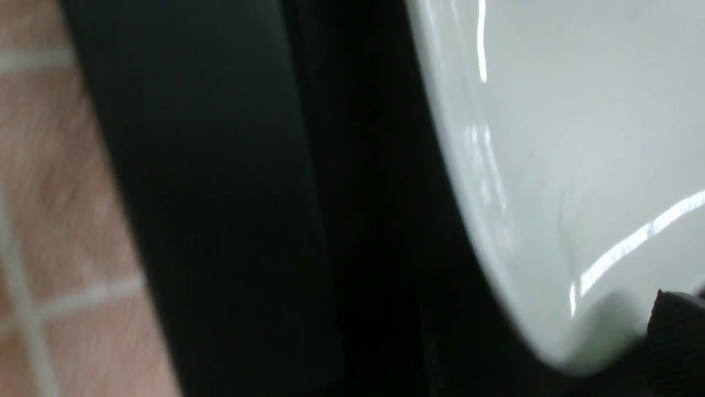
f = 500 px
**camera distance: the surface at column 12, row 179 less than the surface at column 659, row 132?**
yes

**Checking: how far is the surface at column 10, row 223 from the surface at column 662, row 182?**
Looks like 6.1in.

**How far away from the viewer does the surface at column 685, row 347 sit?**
That's 3.8in.

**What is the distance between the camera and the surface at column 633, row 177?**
About 5.4in from the camera.

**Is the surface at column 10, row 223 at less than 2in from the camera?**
no

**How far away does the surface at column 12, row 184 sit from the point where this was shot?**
I'd estimate 2.9in.

